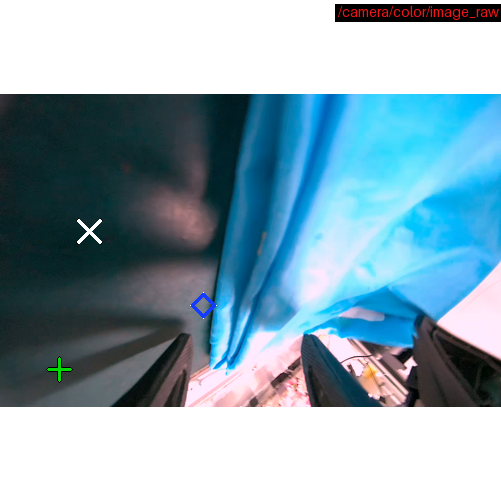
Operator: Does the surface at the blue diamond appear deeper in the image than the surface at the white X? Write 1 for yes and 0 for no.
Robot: 1
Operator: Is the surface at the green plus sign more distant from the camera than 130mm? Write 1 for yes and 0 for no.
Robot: 0
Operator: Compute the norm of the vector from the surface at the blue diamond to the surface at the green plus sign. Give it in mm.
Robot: 57mm.
